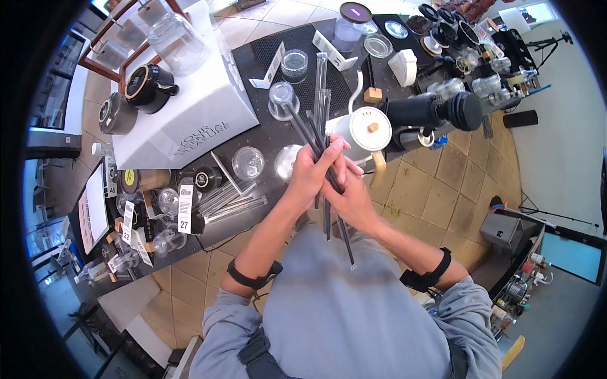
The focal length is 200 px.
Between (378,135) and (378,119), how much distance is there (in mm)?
39

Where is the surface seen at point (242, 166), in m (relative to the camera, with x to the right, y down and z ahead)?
(-0.231, -0.077, 0.550)

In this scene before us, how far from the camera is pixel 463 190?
1751 mm

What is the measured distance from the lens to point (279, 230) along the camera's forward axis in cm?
32.3

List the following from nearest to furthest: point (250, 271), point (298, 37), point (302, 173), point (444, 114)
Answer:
1. point (302, 173)
2. point (250, 271)
3. point (444, 114)
4. point (298, 37)

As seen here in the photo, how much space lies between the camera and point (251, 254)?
0.32 metres

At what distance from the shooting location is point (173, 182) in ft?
1.73

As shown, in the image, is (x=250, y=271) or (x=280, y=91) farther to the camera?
(x=280, y=91)

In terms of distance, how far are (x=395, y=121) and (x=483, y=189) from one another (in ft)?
7.11

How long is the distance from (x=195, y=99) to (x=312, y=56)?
1.609 feet

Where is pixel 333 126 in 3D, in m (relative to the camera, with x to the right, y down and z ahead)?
(0.039, -0.185, 0.531)

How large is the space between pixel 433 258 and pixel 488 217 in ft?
8.00

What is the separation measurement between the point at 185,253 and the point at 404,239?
701 mm

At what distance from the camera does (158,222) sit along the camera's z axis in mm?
531

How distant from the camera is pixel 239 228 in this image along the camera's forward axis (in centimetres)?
58.7

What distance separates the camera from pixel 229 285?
0.31 m

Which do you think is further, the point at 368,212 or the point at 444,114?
the point at 444,114

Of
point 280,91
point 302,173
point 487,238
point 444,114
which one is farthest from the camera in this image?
point 487,238

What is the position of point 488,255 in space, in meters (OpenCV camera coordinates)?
(2.464, 0.925, 1.921)

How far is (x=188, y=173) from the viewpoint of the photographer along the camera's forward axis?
0.53 meters

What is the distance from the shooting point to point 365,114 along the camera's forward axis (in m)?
0.41

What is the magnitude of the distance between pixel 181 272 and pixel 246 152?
156.6cm

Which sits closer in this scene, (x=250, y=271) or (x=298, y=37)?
(x=250, y=271)
